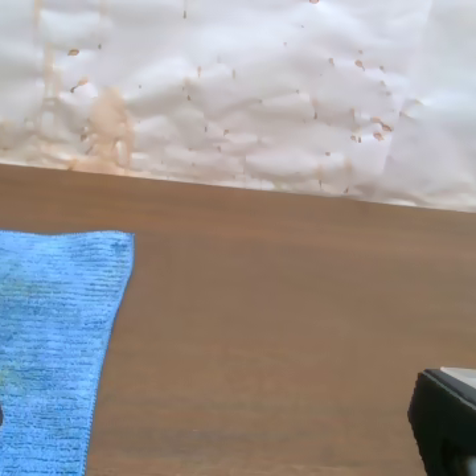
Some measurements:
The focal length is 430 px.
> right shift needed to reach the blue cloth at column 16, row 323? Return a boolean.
false
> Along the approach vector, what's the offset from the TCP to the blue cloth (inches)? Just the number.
7.6
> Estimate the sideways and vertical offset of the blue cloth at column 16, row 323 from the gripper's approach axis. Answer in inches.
6.1 left / 5.3 down
